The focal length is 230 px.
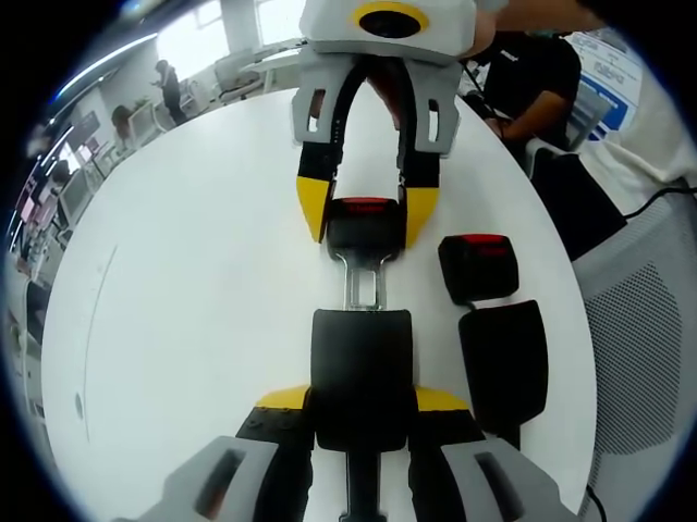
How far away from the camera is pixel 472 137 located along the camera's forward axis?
0.258 metres

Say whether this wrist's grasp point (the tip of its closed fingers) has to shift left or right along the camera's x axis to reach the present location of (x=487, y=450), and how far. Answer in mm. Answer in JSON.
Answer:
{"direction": "right", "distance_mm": 35}

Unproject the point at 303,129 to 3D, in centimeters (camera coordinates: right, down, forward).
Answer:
(-3.3, -8.8, 11.7)

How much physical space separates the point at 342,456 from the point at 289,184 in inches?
8.82

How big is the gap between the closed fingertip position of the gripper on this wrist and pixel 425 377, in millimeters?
38

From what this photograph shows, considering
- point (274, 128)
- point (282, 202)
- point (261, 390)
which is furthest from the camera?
point (274, 128)

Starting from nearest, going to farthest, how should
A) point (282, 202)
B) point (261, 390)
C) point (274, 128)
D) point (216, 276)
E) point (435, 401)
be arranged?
point (435, 401)
point (261, 390)
point (216, 276)
point (282, 202)
point (274, 128)

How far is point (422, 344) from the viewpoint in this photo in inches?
5.31

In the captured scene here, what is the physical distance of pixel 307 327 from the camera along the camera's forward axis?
0.463 feet

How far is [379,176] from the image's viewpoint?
20.6 centimetres

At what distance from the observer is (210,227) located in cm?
18.1

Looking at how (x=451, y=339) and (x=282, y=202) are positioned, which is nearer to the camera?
(x=451, y=339)

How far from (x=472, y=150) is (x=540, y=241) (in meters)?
0.148

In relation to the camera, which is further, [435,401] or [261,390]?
[261,390]

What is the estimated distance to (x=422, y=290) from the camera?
5.96 inches

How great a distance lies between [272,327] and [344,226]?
0.268ft

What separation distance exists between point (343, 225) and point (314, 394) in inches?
4.11

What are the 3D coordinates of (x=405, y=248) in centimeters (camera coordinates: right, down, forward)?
(3.5, -2.0, 16.4)

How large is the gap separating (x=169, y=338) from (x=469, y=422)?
0.657 feet

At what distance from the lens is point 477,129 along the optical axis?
0.275m

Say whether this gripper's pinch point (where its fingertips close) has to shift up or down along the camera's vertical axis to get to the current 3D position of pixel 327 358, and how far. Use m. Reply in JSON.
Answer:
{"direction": "up", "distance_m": 0.021}

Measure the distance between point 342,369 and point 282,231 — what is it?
122 mm

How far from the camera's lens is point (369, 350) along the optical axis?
0.100 m

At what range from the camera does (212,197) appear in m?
0.201

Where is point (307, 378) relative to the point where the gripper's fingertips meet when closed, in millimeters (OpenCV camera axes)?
(-33, 4, 12)

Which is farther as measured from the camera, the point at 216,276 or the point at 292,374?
the point at 216,276

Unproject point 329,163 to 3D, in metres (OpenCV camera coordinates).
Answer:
(-0.017, -0.069, 0.129)
